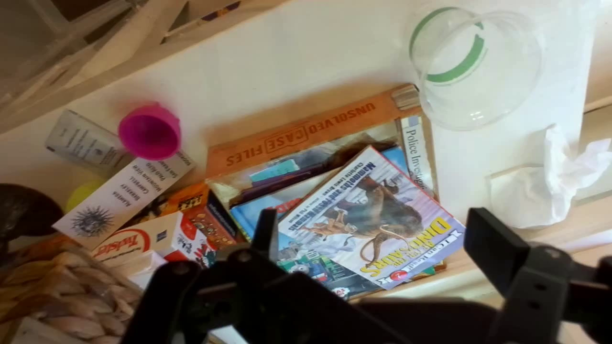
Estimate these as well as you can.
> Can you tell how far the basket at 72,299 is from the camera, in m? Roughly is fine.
Looks like 0.30 m.
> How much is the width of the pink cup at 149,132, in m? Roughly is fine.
Approximately 0.06 m.
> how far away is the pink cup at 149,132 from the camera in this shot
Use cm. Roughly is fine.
Looks like 38 cm.
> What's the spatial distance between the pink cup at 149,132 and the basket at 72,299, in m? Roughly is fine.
approx 0.18 m
